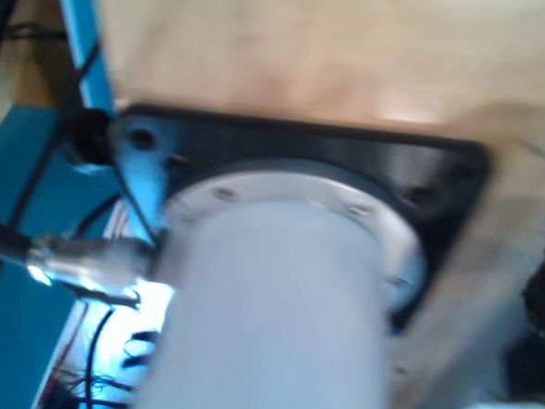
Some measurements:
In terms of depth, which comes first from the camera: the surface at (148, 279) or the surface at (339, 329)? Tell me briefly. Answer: Should be the surface at (339, 329).
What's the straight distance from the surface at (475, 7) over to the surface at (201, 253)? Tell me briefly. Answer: Somewhere around 133 millimetres.
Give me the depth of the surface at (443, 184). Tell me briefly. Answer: 222 millimetres.
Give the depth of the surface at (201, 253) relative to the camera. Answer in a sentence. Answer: The camera is 230 millimetres from the surface at (201, 253).
